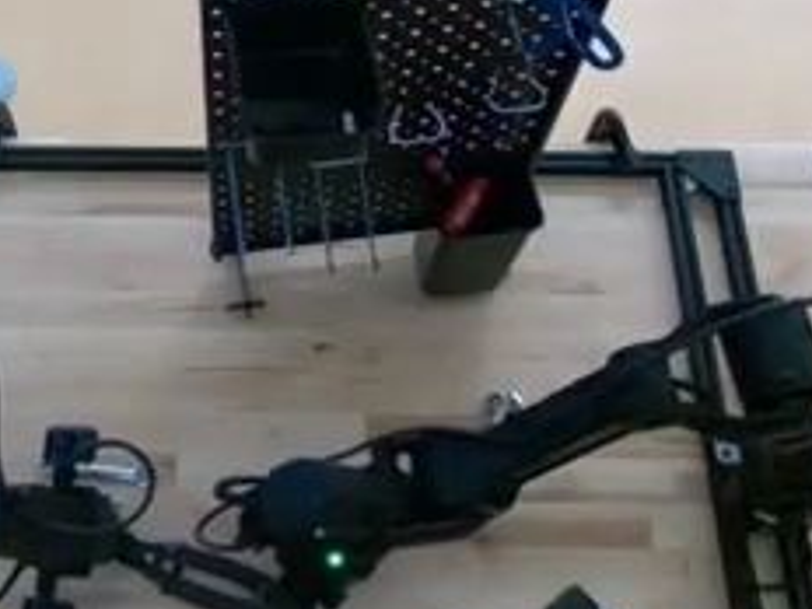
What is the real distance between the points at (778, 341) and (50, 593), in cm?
60.5
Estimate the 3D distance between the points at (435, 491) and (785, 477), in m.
0.29
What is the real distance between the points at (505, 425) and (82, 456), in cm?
36.6
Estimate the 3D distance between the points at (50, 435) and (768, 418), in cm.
57.7
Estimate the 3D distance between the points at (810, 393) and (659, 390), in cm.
8.8
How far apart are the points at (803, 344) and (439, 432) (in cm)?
25.9
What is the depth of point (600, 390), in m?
0.73
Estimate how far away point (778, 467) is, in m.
0.87
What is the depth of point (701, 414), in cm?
69.9
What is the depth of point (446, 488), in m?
0.82
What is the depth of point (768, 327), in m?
0.70
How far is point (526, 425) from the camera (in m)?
0.78
